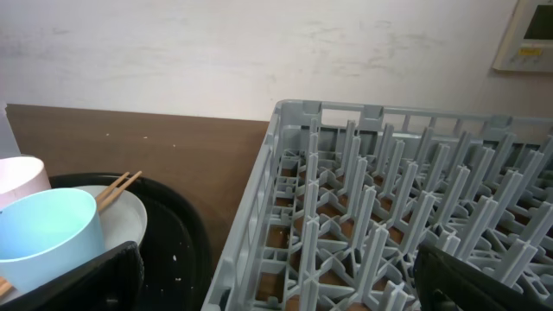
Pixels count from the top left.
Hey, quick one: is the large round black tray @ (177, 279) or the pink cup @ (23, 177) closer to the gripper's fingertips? large round black tray
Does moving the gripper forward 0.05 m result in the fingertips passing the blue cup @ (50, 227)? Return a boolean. False
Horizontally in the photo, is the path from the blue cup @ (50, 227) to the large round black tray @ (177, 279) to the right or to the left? right
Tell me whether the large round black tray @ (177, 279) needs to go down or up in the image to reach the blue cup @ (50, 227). up
